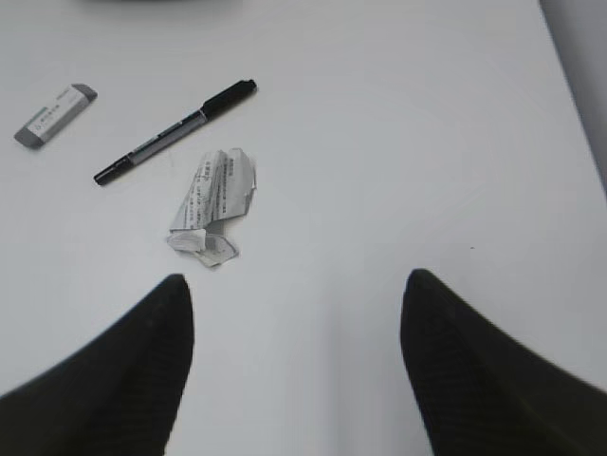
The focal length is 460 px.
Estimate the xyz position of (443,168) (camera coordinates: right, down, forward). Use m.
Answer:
(0.104, -0.032, 0.351)

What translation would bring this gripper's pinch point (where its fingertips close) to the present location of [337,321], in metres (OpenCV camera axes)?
(0.022, 0.047, 0.183)

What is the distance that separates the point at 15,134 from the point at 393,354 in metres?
0.299

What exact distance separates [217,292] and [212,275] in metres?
0.011

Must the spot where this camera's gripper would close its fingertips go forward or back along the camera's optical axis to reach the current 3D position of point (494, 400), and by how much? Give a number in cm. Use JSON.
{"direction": "back", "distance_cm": 5.0}

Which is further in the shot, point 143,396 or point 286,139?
point 286,139

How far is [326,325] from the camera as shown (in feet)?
0.993

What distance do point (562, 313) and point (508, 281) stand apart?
4.0cm

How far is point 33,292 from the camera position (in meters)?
0.299

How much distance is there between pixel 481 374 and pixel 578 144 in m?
0.353

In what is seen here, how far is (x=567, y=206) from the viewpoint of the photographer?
346 mm

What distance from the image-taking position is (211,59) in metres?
0.378

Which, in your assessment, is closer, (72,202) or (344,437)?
(344,437)

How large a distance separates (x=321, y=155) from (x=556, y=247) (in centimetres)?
18.0

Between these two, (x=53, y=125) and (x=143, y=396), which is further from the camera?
(x=53, y=125)

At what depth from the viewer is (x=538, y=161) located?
359 mm

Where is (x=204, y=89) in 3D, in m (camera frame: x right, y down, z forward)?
(-0.079, -0.095, 0.365)

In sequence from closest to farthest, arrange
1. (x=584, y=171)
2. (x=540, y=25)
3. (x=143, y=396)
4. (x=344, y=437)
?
(x=143, y=396), (x=344, y=437), (x=584, y=171), (x=540, y=25)

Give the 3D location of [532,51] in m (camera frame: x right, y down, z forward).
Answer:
(0.194, -0.135, 0.400)

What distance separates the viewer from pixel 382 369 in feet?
0.968

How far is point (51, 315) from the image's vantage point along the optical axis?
294 millimetres

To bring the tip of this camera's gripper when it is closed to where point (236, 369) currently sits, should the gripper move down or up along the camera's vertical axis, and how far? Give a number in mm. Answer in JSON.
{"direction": "down", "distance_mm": 73}

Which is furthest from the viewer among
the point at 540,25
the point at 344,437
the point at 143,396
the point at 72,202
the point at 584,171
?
the point at 540,25

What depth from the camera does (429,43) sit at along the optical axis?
398 mm

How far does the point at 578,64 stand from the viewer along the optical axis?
0.422m

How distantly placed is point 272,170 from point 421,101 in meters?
0.135

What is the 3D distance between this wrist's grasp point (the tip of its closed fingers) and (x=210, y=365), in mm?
191
